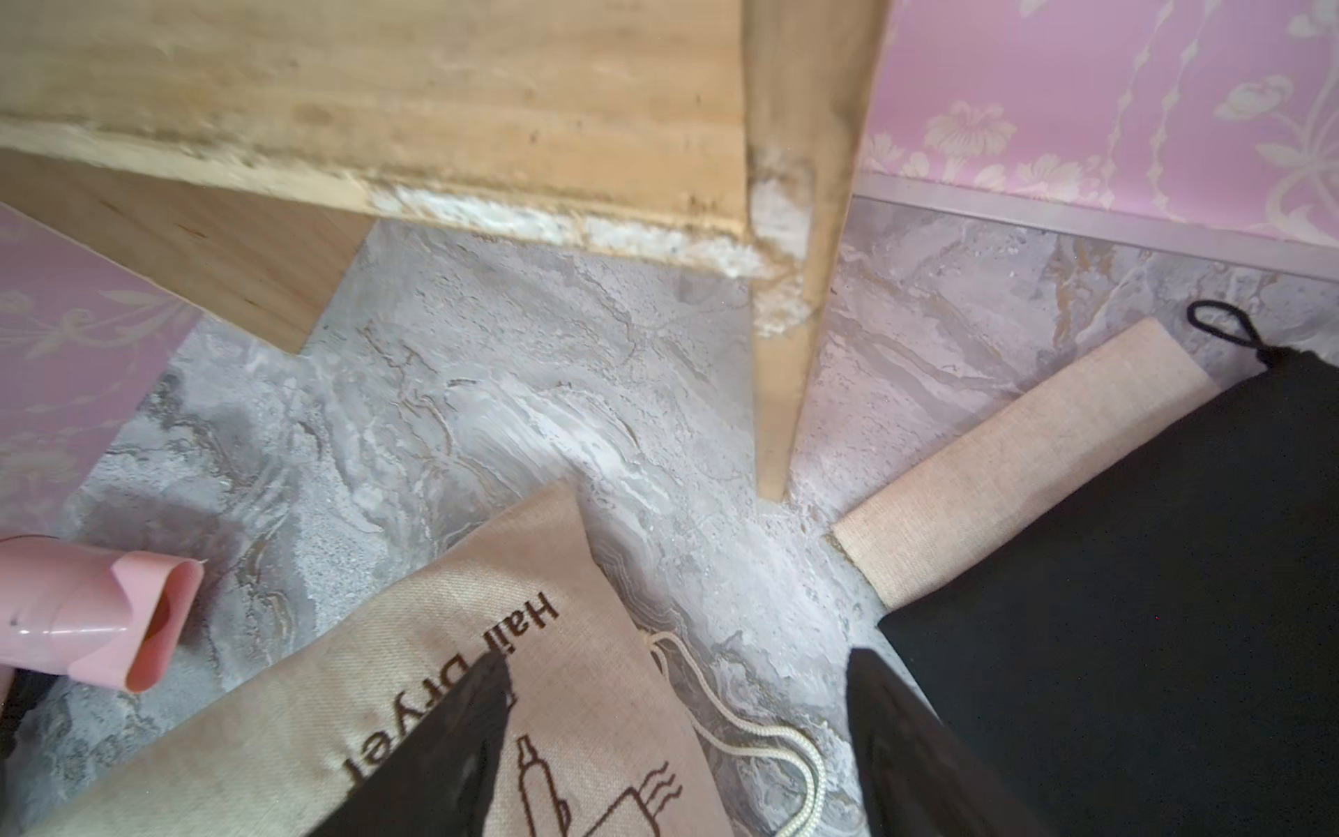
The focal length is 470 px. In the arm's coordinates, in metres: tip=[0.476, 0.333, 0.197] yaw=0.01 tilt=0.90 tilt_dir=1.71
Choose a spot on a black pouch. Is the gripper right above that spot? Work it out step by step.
Black pouch: pixel (1160, 615)
Where the gripper would land: (726, 655)
Error right in the picture: about 0.193 m
Error up in the picture: about 0.017 m
Picture right, in the arm's axes = (cos(yaw), sin(yaw)) = (cos(0.01), sin(0.01)) = (1.000, 0.010)
Picture up, in the arm's axes = (-sin(yaw), cos(yaw)) = (-0.010, 1.000)
Move = error right * picture right + error up * picture up = 0.193 * (1.000, 0.010) + 0.017 * (-0.010, 1.000) = (0.193, 0.019) m
New position = tip + move = (0.476, 0.333) + (0.193, 0.019) = (0.669, 0.352) m
Distance to move = sqrt(0.193^2 + 0.019^2) = 0.194 m
Lined up (within 0.02 m)? 0.194 >= 0.02, so no
